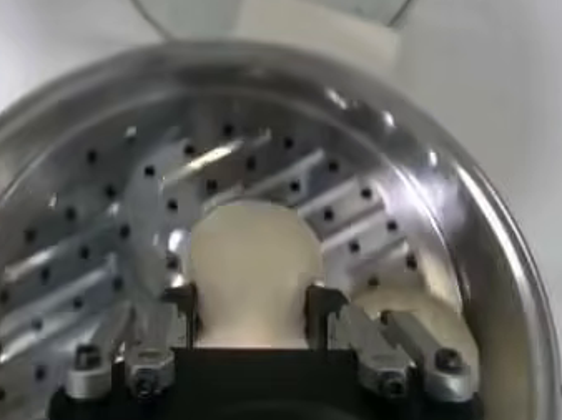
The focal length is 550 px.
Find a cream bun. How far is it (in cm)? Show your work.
Position in the image: (256, 269)
Endpoints: (188, 273), (320, 273)
Span in the image = 320 - 188 = 132 px
Physical span ≈ 5.5 cm
Depth = focal length * physical span / span in the image = 550 * 5.5 / 132 = 22.9 cm
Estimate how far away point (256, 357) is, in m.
0.158
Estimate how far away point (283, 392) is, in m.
0.146
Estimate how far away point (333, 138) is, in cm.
28.4
